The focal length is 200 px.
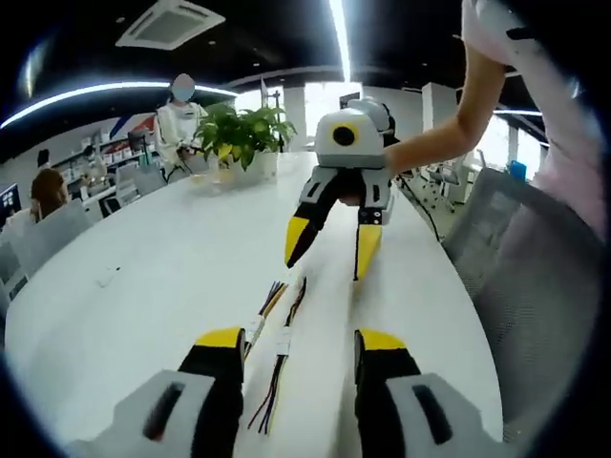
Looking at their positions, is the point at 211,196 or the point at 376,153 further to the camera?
the point at 211,196

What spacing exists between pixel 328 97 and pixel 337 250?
5.418 meters

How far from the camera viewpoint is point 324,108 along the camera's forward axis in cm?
446.0

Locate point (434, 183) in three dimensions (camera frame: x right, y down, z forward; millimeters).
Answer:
(2417, -965, 3076)

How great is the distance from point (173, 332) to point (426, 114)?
556.9 centimetres

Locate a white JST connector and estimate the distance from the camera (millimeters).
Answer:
[283, 341], 178 millimeters

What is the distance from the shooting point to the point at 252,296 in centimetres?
23.4

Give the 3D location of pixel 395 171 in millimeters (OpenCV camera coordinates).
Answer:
(142, -101, 280)

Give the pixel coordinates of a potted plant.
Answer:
[239, 135]

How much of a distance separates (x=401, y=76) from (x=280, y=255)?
17.545 feet

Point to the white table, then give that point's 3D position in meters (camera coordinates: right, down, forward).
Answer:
[143,286], at (-0.255, 0.081, 0.237)

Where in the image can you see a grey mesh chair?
(497,218)

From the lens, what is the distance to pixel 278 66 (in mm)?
3468

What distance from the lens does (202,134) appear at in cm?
60.0

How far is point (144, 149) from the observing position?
2786mm

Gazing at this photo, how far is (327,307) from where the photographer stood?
21.5 cm

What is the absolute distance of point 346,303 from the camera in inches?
8.62

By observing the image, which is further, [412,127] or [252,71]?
[412,127]

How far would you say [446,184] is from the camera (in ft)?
8.931

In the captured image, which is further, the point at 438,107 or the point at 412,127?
the point at 412,127

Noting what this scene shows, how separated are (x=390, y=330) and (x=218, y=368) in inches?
6.83
